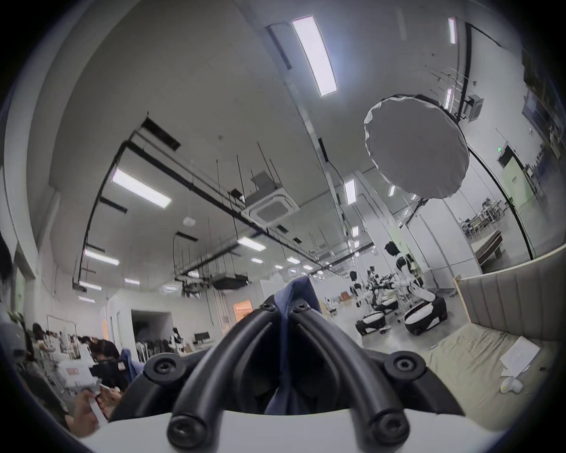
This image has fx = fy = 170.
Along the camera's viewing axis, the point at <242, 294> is 8.04 m out.
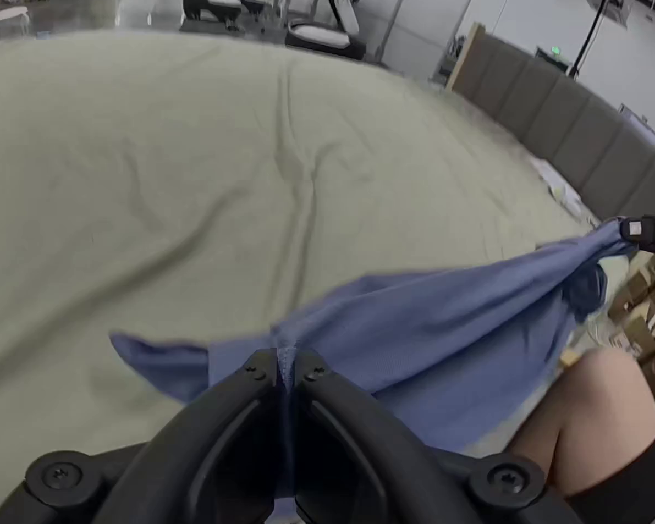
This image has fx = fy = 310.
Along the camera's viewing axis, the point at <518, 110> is 1.02 m out.
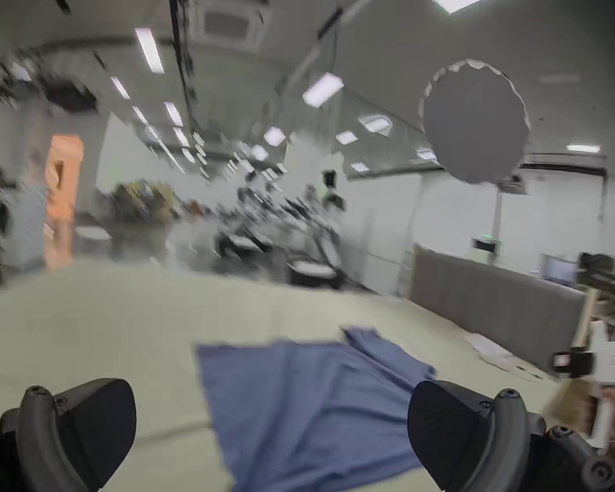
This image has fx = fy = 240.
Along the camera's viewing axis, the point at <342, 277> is 3.08 m out.
